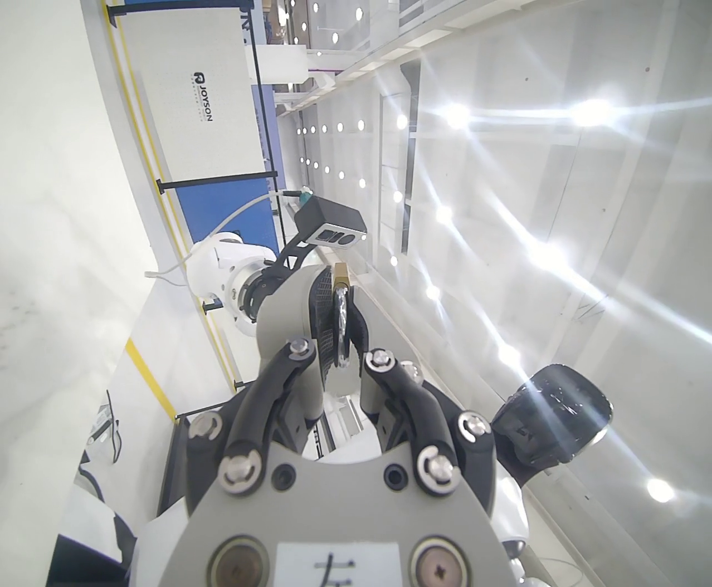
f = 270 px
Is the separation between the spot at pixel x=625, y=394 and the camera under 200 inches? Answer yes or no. Yes
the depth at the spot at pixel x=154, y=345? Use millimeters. The spot at pixel x=154, y=345 sits about 1971 millimeters away.
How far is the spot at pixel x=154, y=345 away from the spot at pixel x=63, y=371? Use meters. Best guess: 2.133 meters.
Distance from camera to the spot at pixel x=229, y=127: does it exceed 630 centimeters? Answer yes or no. No
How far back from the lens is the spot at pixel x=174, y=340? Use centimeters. About 234.5 centimeters from the camera.
